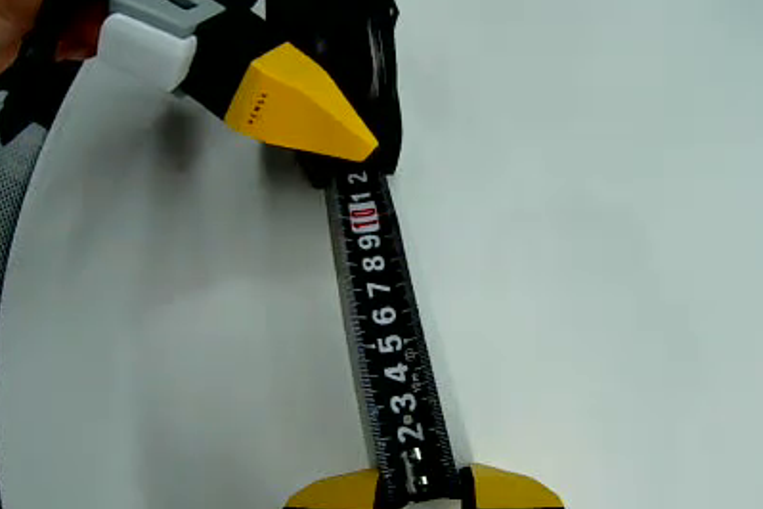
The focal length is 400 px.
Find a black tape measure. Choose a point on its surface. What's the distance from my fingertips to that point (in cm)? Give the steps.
Where the fingertips would meet: pixel (437, 449), depth: about 12.5 cm
Black tape measure: pixel (391, 362), depth: about 12.1 cm
Forward = object depth - fingertip depth = 12.1 - 12.5 = -0.4 cm
Right of the fingertips: about -1.5 cm
Down from the fingertips: about -3.2 cm
Total distance = sqrt(forward^2 + right^2 + down^2) = sqrt((-0.4)^2 + (-1.5)^2 + (-3.2)^2) = 3.6 cm
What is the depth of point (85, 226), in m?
0.165
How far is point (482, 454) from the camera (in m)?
0.131
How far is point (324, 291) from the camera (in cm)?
15.4
